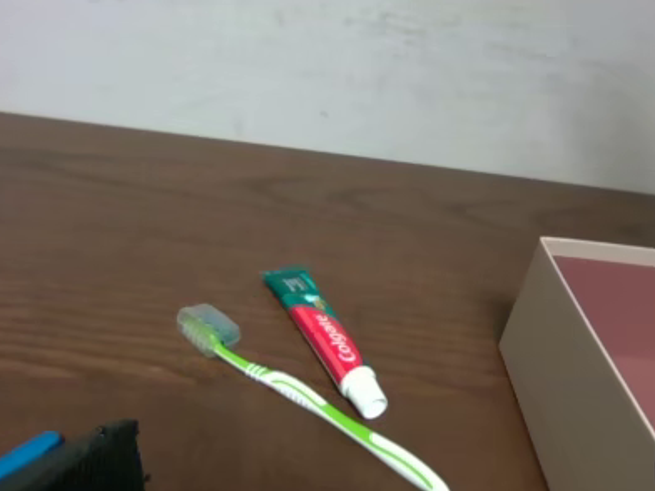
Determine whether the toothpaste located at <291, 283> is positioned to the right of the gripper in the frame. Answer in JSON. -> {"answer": false}
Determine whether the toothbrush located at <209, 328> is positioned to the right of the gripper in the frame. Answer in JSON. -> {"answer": false}
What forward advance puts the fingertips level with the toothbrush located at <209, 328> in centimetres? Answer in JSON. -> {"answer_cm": 20.1}
